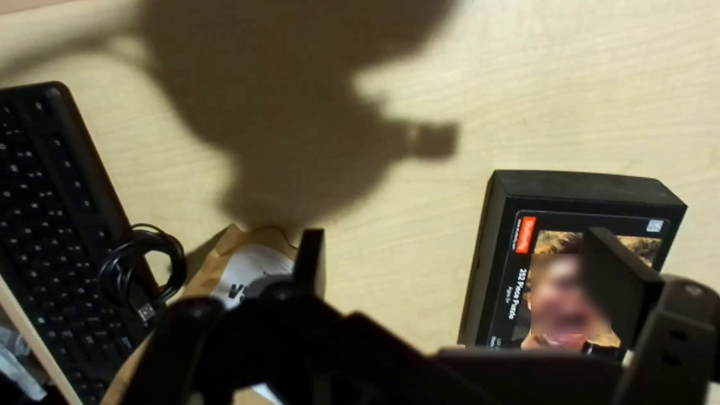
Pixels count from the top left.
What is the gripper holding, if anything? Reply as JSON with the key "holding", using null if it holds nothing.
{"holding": null}
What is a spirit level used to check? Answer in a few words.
Whether a surface is level or plumb.
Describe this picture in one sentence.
An open black gripper is above a pale wood-grain desk with a black keyboard, a coiled black cable, a brown paper package and a black puzzle box, and a large shadow falls across the desk.
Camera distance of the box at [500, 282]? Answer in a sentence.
I'd estimate 41.6 centimetres.
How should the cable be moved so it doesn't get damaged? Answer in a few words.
Keep it loosely coiled, without sharp bends.
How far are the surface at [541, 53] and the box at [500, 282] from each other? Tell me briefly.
Around 19.6 centimetres, point to point.
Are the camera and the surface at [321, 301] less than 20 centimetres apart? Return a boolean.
True
